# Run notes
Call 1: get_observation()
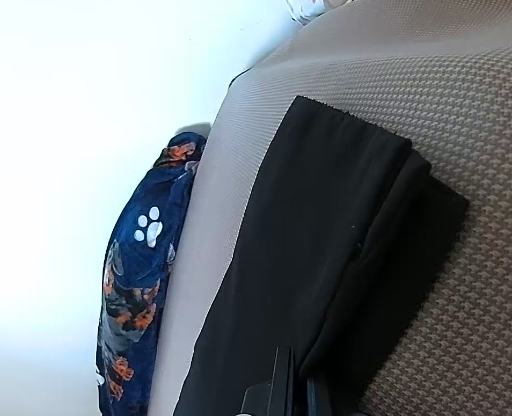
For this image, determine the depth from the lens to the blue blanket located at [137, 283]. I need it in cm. 63.3 centimeters.
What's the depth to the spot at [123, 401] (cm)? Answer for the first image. 71.3 centimeters.
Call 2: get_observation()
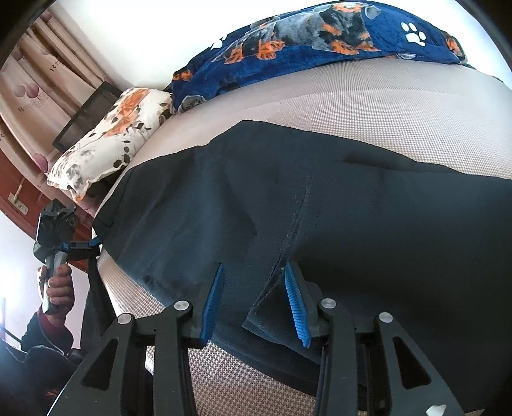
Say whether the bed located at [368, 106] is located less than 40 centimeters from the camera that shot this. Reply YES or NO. YES.
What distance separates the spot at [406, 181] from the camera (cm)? 10.5 centimeters.
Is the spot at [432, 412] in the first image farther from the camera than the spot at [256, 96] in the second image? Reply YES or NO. NO.
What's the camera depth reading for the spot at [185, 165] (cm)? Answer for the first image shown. 67.3 centimeters.
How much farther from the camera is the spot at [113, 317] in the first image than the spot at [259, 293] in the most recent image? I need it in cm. 51.7 centimeters.
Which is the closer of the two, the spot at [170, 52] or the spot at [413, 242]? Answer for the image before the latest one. The spot at [413, 242].
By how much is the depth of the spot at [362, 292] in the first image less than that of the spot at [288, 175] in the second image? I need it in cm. 6.5 centimeters.
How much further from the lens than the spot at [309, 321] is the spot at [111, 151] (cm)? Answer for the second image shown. 44.5 centimeters.
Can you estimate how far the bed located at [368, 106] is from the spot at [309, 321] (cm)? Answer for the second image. 24.9 centimeters.
